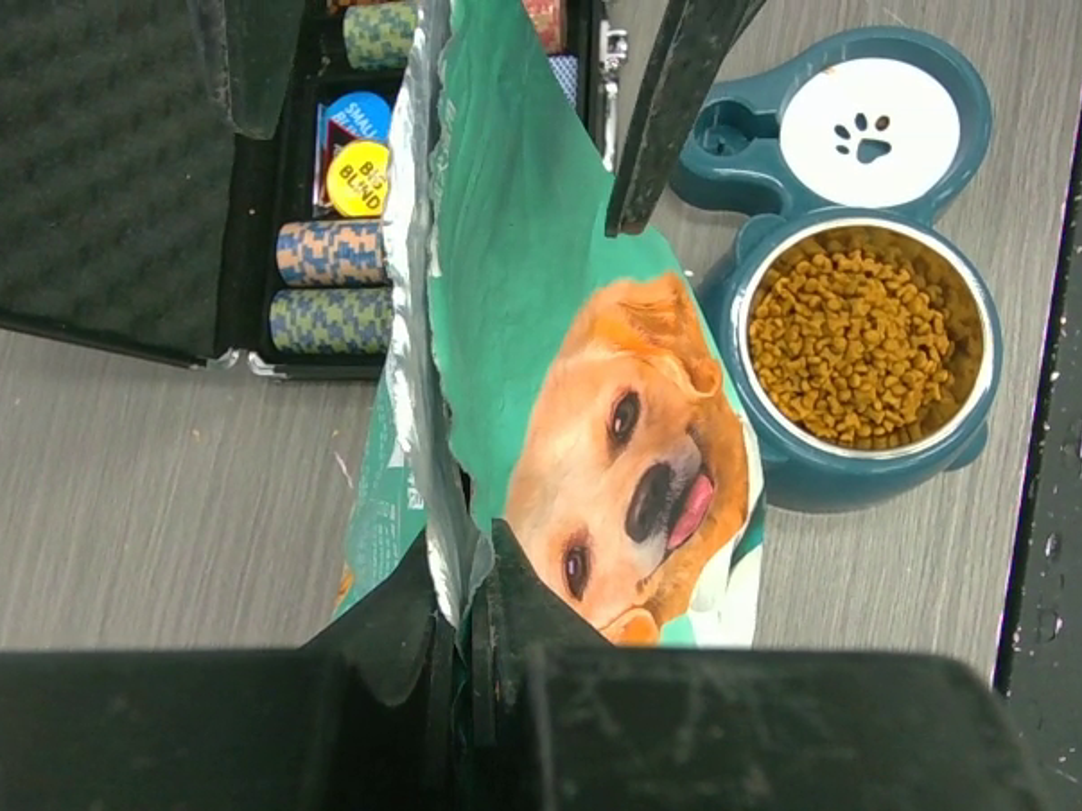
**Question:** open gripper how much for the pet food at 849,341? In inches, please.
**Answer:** 3.9 inches.

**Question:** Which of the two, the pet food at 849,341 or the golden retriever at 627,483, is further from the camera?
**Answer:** The pet food.

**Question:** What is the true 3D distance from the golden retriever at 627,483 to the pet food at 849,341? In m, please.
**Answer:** 0.246 metres.

